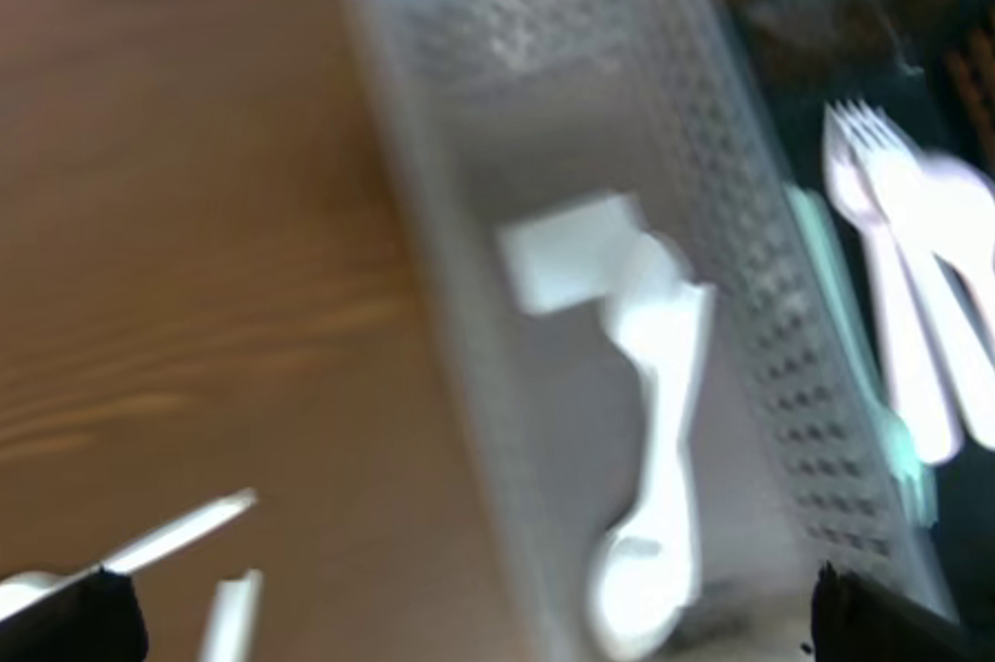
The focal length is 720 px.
Along the approach direction, how far must the gripper still advance to reach the white spoon at x=962, y=226?
a) 23.3 centimetres b) 14.8 centimetres
-> a) 23.3 centimetres
Please report the left/right offset of the white spoon at x=962, y=226 from the gripper.
a) 21.5 centimetres right b) 21.5 centimetres left
-> a) 21.5 centimetres right
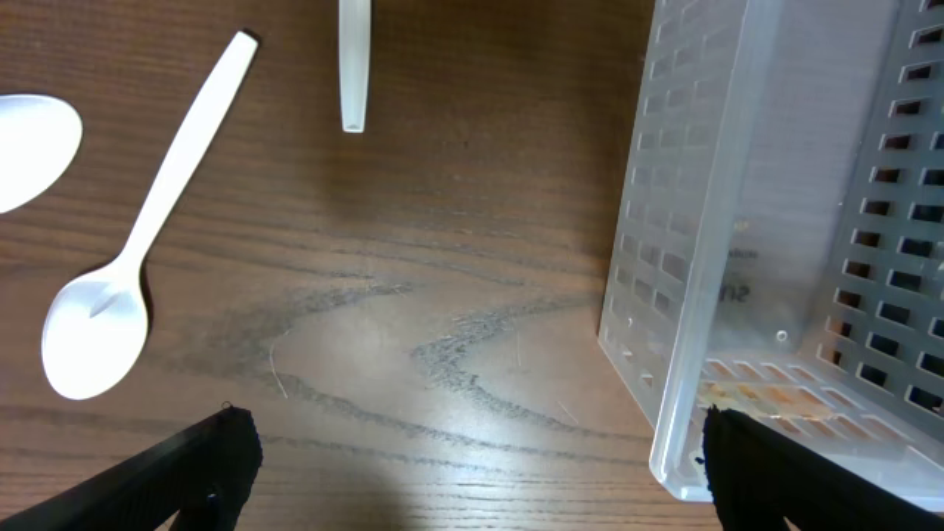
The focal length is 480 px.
Along the approach direction, how far must the gripper still advance to reach the spoon at x=40, y=123?
a) 18.0 centimetres b) 11.0 centimetres
-> b) 11.0 centimetres
Please report the left/right offset of the spoon at x=40, y=123 from the gripper.
a) 16.1 centimetres left b) 16.1 centimetres right
-> a) 16.1 centimetres left
